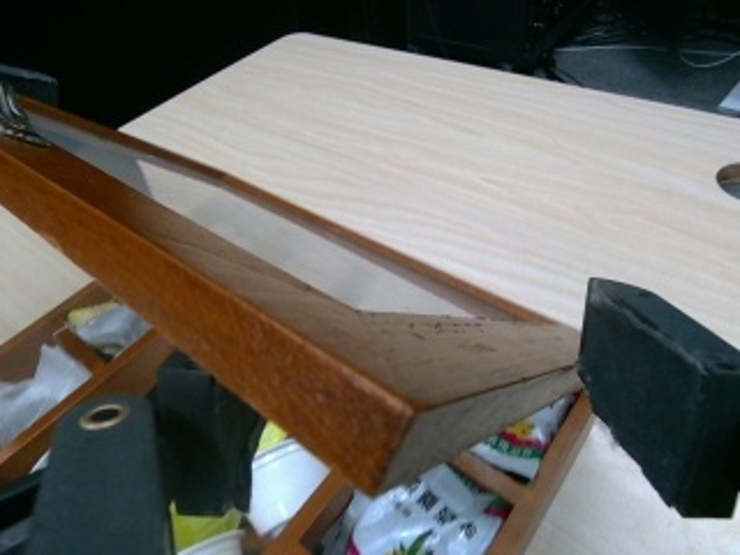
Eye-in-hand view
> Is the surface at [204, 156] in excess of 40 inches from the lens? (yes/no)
No.
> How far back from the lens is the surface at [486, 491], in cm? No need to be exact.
18
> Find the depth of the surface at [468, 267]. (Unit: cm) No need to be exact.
33
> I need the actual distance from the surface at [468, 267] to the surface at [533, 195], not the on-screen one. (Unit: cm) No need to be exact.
9
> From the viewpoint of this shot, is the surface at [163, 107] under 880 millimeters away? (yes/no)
Yes.
